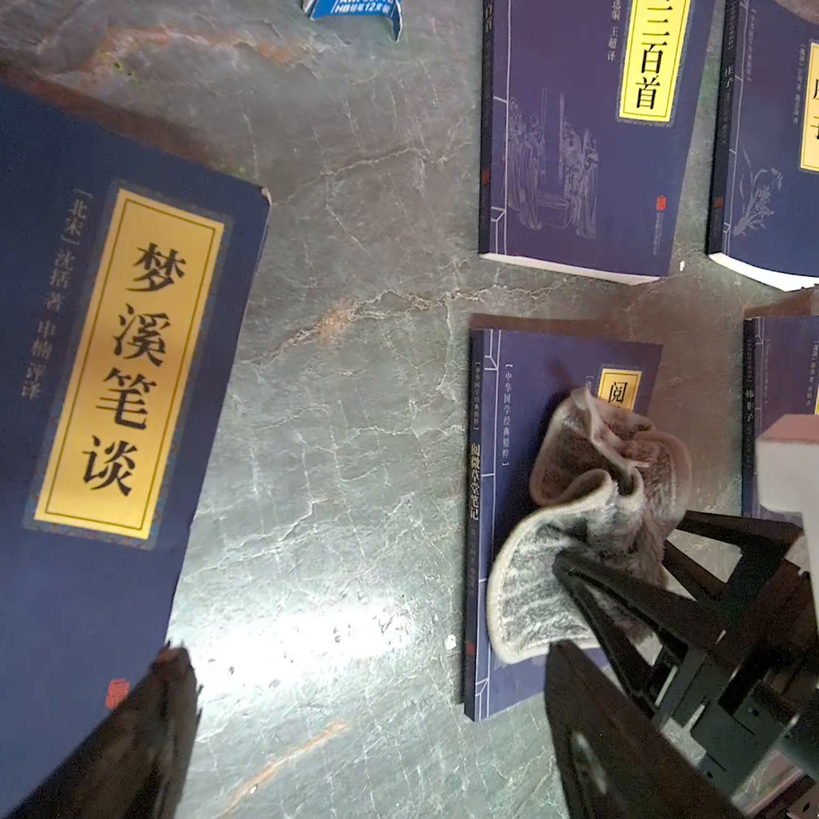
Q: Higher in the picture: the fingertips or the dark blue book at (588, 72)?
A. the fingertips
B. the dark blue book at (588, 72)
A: B. the dark blue book at (588, 72)
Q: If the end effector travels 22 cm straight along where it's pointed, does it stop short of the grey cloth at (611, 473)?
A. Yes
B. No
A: B. No
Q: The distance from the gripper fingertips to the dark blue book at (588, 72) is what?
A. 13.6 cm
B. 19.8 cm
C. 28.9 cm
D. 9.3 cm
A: C. 28.9 cm
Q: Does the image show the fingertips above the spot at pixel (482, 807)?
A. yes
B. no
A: A. yes
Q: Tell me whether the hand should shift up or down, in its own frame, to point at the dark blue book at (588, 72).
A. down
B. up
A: B. up
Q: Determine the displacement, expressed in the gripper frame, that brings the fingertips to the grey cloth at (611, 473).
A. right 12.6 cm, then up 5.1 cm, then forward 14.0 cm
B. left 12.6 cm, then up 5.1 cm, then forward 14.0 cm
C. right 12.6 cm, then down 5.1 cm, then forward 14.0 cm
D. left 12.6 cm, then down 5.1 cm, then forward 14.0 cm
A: C. right 12.6 cm, then down 5.1 cm, then forward 14.0 cm
